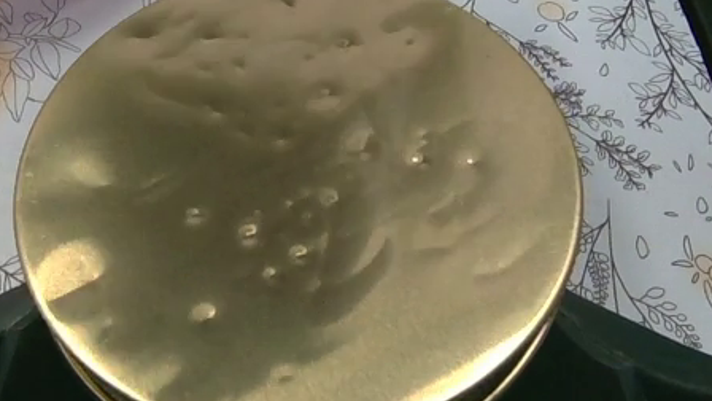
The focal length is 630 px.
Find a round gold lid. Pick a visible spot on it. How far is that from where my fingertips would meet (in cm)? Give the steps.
Where the fingertips would meet: at (302, 253), depth ≈ 14.9 cm
Round gold lid: at (297, 207), depth ≈ 8.4 cm
Forward = object depth − fingertip depth = 8.4 − 14.9 = -6.5 cm
Right of the fingertips ≈ 0.0 cm
Down from the fingertips ≈ -1.4 cm
Distance = √(forward² + right² + down²) = √((-6.5)² + 0.0² + (-1.4)²) = 6.6 cm
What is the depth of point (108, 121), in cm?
9.3
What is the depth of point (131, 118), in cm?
9.3
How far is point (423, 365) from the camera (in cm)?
7.3
